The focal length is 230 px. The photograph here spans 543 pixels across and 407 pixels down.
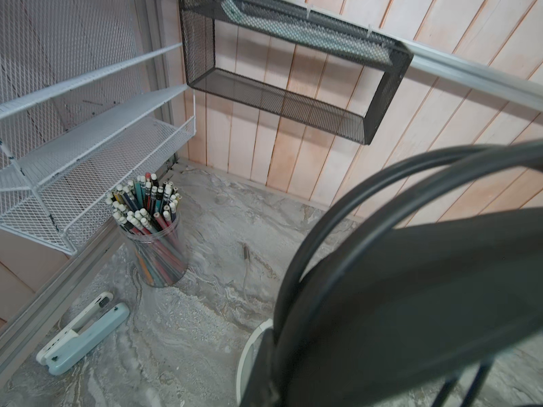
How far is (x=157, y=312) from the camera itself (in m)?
0.398

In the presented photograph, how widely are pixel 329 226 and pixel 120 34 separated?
0.539 m

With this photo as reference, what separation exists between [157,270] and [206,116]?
379 mm

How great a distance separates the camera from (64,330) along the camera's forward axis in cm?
33.7

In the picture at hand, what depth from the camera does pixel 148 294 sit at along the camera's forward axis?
1.362 ft

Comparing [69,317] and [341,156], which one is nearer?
[69,317]

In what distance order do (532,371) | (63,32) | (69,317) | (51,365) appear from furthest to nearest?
1. (532,371)
2. (69,317)
3. (63,32)
4. (51,365)

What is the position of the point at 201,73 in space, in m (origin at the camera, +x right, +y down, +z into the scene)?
(-0.128, -0.224, 0.435)

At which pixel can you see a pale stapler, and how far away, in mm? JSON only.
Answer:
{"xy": [81, 334], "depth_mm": 336}

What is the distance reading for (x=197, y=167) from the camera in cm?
67.0

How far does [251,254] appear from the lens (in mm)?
504

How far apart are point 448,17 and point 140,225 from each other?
1.877 ft

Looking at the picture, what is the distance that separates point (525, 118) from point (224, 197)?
0.661m

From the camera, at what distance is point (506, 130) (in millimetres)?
454

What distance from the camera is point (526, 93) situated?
14.95 inches

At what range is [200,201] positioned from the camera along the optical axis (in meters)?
0.578

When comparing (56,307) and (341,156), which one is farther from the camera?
(341,156)

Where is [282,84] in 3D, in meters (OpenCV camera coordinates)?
(0.026, -0.244, 0.511)
